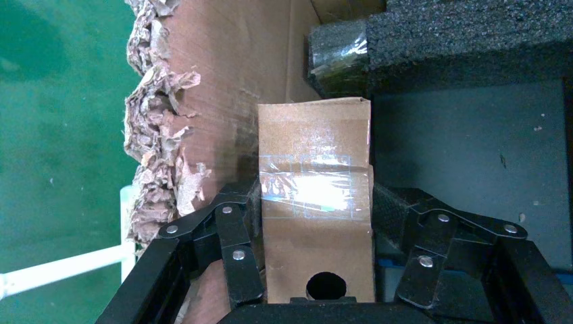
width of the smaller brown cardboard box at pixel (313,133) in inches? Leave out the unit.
2.0

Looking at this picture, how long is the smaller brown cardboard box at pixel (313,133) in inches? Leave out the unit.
3.2

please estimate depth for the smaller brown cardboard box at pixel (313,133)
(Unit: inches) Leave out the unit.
5.5

